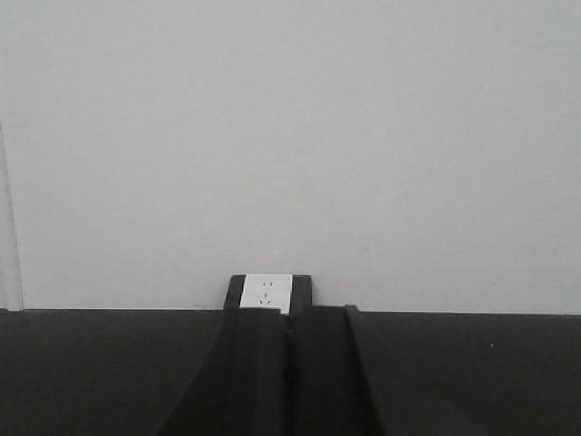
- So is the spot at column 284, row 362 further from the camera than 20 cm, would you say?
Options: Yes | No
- No
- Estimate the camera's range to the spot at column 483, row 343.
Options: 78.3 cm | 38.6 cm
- 78.3 cm
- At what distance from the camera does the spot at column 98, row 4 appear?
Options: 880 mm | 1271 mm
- 880 mm
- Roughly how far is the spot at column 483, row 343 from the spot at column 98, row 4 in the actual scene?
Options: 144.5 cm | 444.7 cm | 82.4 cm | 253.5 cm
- 82.4 cm
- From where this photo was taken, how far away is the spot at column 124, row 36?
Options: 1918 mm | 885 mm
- 885 mm
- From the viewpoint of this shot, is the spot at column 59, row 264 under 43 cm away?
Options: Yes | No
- No
